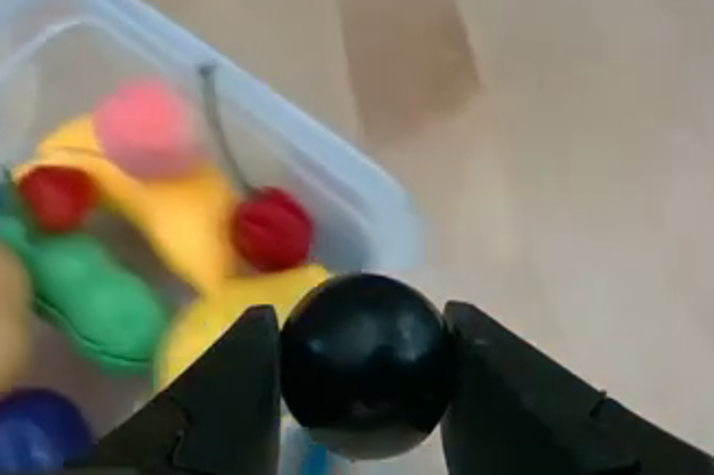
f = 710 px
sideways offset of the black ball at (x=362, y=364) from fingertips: Left 0.2 cm.
